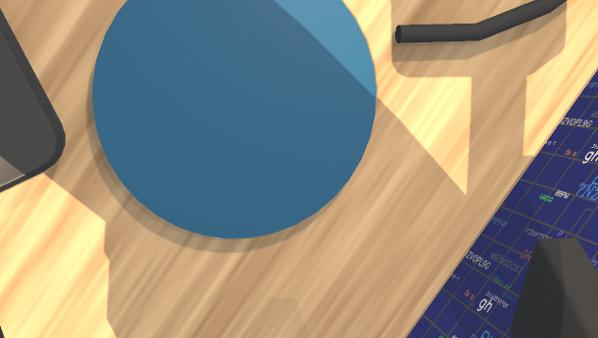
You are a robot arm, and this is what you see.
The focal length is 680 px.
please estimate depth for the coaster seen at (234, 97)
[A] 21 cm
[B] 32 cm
A

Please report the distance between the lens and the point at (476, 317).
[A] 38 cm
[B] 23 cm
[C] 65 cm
C

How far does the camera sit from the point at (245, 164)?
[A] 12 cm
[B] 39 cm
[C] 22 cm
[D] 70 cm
C

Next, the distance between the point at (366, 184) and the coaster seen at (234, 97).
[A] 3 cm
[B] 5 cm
B

